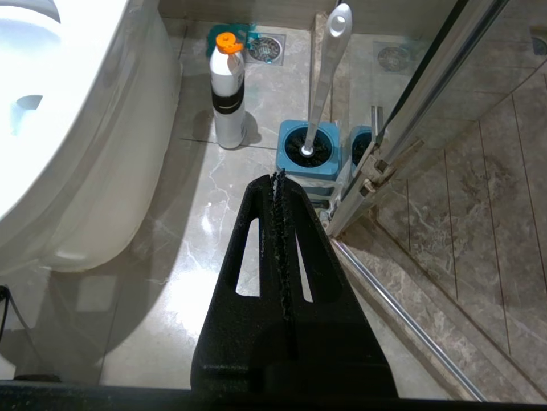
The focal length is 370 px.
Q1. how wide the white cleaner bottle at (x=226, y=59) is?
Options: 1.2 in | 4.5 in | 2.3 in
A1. 2.3 in

